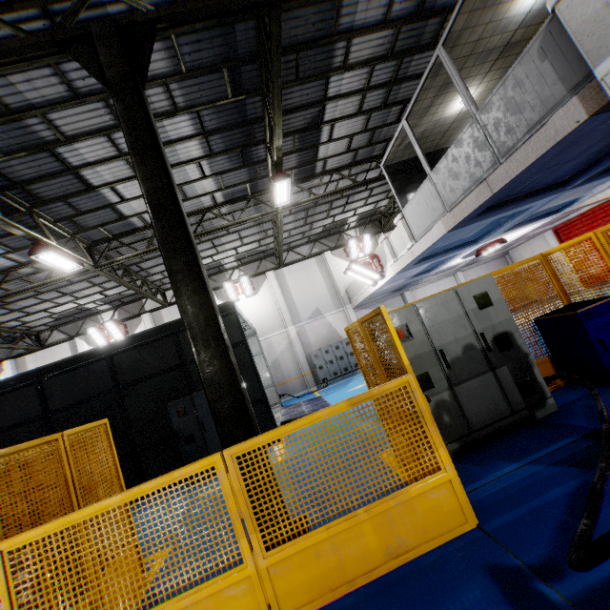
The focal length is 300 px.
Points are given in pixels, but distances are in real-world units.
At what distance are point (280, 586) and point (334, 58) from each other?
10.7 m

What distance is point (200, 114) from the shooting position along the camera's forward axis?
27.5 feet

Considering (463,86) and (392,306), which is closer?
(463,86)

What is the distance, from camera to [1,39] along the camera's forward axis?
5.44 meters

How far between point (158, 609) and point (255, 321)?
17012 millimetres

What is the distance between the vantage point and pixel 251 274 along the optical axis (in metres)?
19.9

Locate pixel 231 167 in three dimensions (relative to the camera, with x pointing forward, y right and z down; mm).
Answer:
(10844, -2626, -4897)

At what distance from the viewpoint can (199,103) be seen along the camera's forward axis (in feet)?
26.4

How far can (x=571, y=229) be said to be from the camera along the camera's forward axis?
16.8 m

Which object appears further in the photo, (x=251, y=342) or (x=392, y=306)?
(x=392, y=306)

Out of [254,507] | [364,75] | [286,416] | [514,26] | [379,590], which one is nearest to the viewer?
[379,590]

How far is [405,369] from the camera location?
10.3 ft

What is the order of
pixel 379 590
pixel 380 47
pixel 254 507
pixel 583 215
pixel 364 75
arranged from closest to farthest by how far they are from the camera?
pixel 379 590 < pixel 254 507 < pixel 380 47 < pixel 364 75 < pixel 583 215

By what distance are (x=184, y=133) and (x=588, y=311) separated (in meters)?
10.1

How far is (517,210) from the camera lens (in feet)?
29.5

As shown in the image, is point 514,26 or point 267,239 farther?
point 267,239

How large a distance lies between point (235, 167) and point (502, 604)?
11902mm

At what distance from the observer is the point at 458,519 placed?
288 cm

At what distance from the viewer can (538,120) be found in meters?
5.18

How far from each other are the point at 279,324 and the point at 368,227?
9.16 meters

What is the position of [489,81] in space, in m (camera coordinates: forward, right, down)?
(8.24, 4.98, -6.04)

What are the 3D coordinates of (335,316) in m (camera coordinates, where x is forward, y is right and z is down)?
(19.81, 2.01, 0.77)

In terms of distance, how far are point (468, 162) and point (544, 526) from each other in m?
6.88
